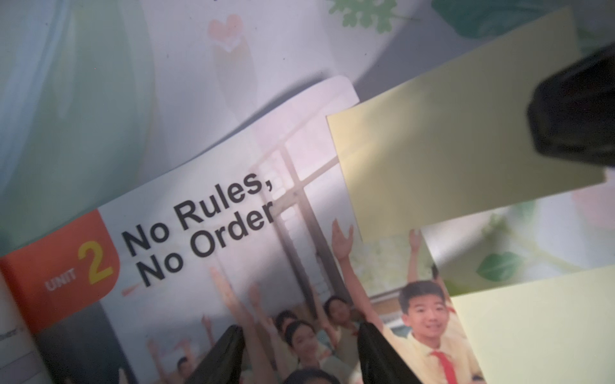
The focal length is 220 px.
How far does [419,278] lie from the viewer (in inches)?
3.69

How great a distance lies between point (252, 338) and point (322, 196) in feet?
0.213

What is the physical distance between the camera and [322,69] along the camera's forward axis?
9.9 centimetres

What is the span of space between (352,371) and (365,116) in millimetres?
104

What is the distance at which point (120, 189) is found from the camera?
97 mm

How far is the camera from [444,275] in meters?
0.097

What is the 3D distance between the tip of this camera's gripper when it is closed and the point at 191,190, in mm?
74

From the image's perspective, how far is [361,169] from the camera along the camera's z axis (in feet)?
0.312

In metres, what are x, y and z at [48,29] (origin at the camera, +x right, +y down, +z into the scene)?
(-0.115, -0.073, 0.098)

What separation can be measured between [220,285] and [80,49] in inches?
4.68

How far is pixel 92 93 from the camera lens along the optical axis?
9.8 centimetres

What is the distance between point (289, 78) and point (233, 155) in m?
0.042

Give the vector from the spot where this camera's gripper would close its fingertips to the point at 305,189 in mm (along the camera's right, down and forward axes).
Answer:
(1, -55, 0)

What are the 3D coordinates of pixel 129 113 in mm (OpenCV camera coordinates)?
(-78, -37, 98)

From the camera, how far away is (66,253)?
0.308ft

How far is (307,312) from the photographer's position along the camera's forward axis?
94mm

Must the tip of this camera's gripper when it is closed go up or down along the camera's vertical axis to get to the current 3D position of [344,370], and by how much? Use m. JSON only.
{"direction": "down", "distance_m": 0.018}

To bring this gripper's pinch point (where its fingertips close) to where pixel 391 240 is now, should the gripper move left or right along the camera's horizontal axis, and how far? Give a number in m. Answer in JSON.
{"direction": "right", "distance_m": 0.039}

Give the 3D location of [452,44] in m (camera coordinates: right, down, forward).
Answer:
(0.069, -0.068, 0.100)

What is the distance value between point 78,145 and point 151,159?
0.111 ft

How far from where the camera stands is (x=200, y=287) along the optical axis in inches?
3.71

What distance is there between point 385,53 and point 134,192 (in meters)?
0.128
